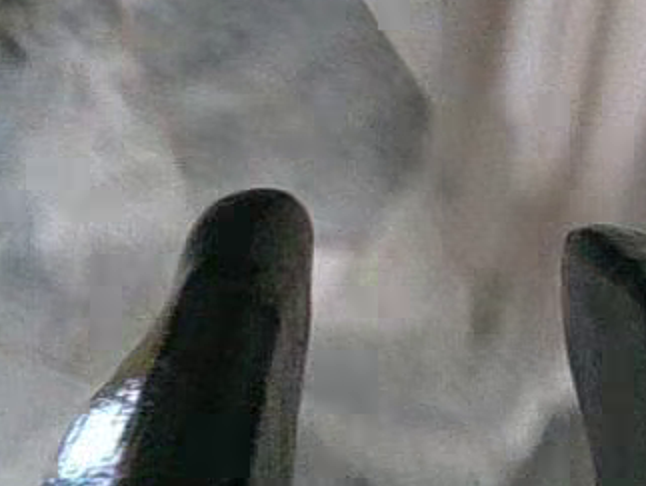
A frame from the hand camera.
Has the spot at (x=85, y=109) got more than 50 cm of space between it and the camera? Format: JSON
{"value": true}
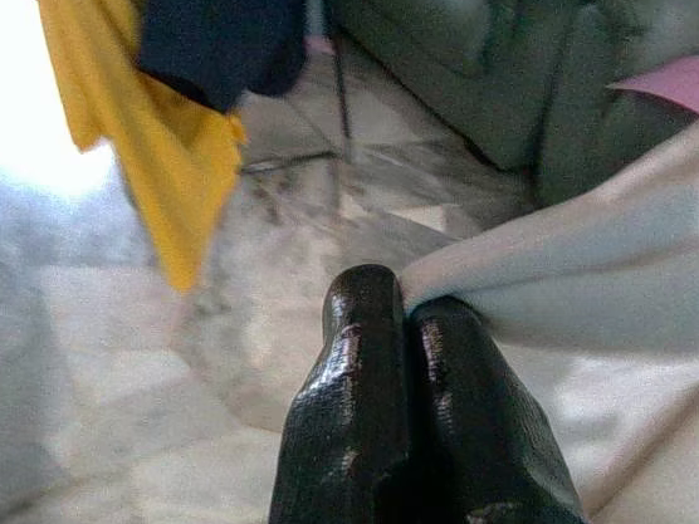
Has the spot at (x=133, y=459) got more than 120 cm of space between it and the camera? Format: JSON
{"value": false}
